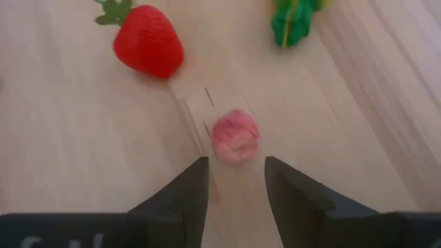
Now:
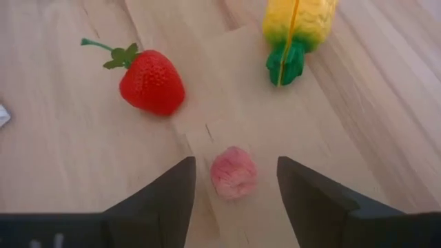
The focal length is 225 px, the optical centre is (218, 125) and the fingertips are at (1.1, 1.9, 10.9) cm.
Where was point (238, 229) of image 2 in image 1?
[239, 194]
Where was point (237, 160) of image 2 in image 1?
[239, 122]
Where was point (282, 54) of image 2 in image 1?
[288, 11]
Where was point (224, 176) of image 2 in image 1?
[226, 137]
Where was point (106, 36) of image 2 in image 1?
out of view
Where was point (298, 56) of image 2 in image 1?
[305, 13]
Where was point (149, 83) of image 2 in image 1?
[145, 41]
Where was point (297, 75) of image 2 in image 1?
[303, 35]
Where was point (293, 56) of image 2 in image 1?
[300, 13]
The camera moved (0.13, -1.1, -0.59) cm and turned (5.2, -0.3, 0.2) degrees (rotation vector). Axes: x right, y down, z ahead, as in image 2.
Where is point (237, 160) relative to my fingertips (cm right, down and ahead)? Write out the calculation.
Match in image 1: (239, 122)
Lens distortion: small
With the camera's turn undone = (239, 122) rotated by (-5.2, 0.3, -0.2) degrees = (240, 142)
Shift in y = 142 - 160 = -18 px
Pixels from centre = 142 - 125 = 17 px
Depth = (focal length · move down - pixels from centre · move ahead) / shift = (225 · (-1.1) - 17 · (-0.59)) / (-18) = (-247.5 - (-10.03)) / (-18) = -237.47 / (-18) = 13.2 cm
Right of the camera = (x - centre x) · depth / focal length = (237 - 218) · 13.2 / 225 = 1.1 cm
Down from the camera = (y - centre y) · depth / focal length = (160 - 125) · 13.2 / 225 = 2.1 cm
From the fingertips = (right, down, depth) - fingertips = (1.1, 2.1, 13.2) - (1.1, 1.9, 10.9) = (0.0, 0.2, 2.3) cm
Would the fingertips close on that exact spot? no
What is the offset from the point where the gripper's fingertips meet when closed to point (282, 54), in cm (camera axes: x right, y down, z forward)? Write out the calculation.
Match in image 1: (288, 11)
Lens distortion: small
With the camera's turn undone = (288, 11) rotated by (-5.2, 0.3, -0.2) degrees = (286, 35)
Shift in y = 35 - 54 = -19 px
Pixels from centre = 35 - 125 = -90 px
Depth = (focal length · move down - pixels from centre · move ahead) / shift = (225 · (-1.1) - (-90) · (-0.59)) / (-19) = (-247.5 - 53.1) / (-19) = -300.6 / (-19) = 15.8 cm
Right of the camera = (x - centre x) · depth / focal length = (282 - 218) · 15.8 / 225 = 4.5 cm
Down from the camera = (y - centre y) · depth / focal length = (54 - 125) · 15.8 / 225 = -5.0 cm
From the fingertips = (right, down, depth) - fingertips = (4.5, -5.0, 15.8) - (1.1, 1.9, 10.9) = (3.4, -6.9, 4.9) cm
Would the fingertips close on that exact spot? no
